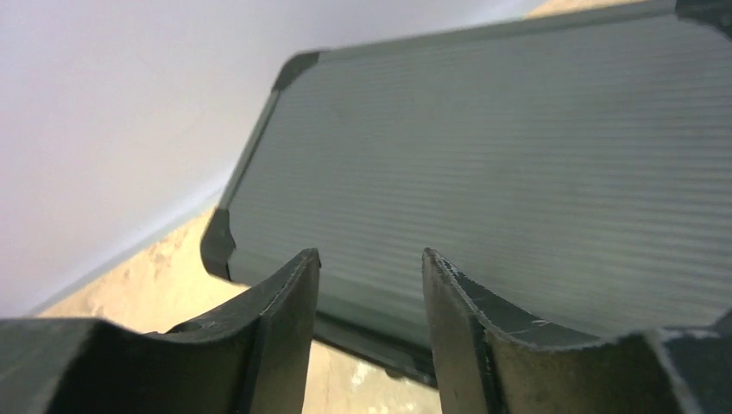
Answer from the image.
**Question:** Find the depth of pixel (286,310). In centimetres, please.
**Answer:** 9.0

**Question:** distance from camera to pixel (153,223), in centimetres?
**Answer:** 52.4

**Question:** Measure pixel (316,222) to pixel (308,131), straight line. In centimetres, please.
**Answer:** 7.8

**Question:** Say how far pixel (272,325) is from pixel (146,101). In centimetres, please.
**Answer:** 39.0

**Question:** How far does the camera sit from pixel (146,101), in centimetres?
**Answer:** 37.7

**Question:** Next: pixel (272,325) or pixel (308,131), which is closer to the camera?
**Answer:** pixel (272,325)

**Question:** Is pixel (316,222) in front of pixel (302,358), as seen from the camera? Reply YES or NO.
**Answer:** NO.

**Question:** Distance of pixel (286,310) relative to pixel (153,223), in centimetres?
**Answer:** 52.1

